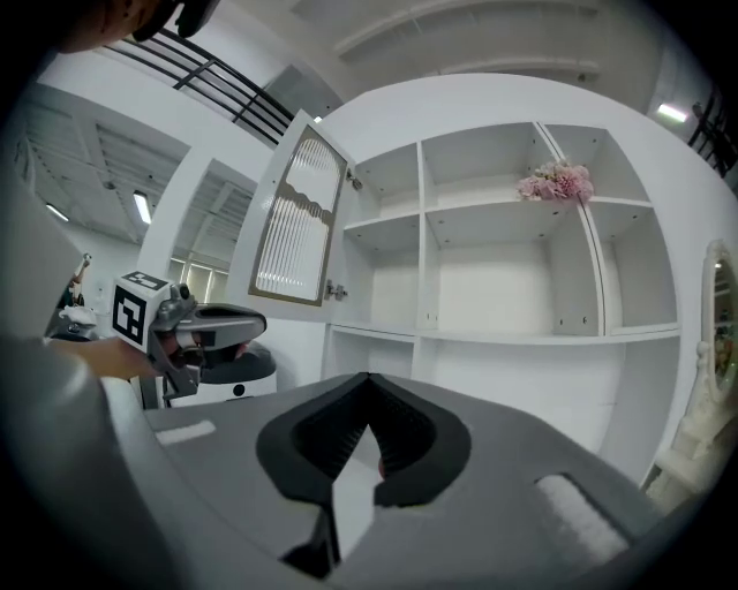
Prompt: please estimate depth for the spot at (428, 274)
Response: 42.7 centimeters

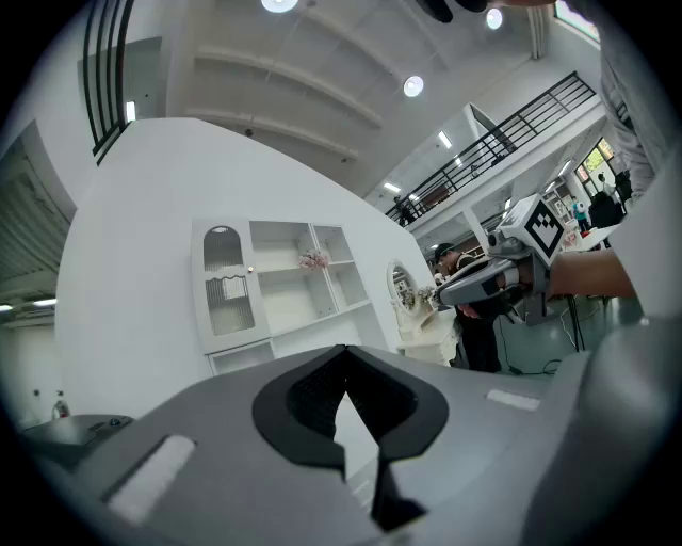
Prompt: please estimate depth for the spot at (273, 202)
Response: 117.6 centimeters

